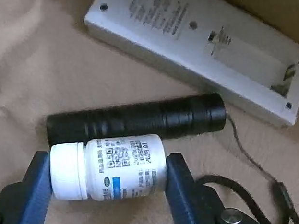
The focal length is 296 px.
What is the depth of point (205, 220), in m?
0.07
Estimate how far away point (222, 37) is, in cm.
13.3
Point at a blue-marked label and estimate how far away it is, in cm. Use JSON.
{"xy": [107, 171], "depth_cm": 10.9}
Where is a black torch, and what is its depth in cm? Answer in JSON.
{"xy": [137, 121], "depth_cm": 13.5}
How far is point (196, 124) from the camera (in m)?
0.14
